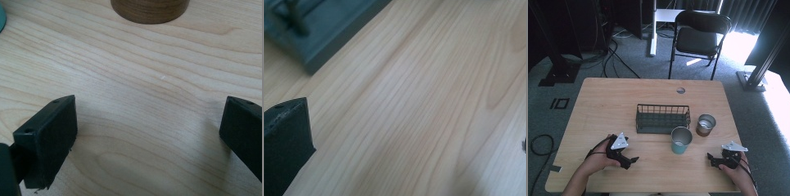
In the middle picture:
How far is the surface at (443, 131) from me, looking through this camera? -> The range from the camera to the surface at (443, 131) is 13.5 cm.
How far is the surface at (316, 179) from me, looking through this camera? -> The range from the camera to the surface at (316, 179) is 12.4 cm.
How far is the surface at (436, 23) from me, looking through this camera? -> The range from the camera to the surface at (436, 23) is 18.6 cm.
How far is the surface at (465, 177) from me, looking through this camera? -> The range from the camera to the surface at (465, 177) is 12.1 cm.
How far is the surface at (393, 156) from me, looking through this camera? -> The range from the camera to the surface at (393, 156) is 12.9 cm.
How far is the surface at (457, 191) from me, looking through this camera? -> The range from the camera to the surface at (457, 191) is 11.8 cm.
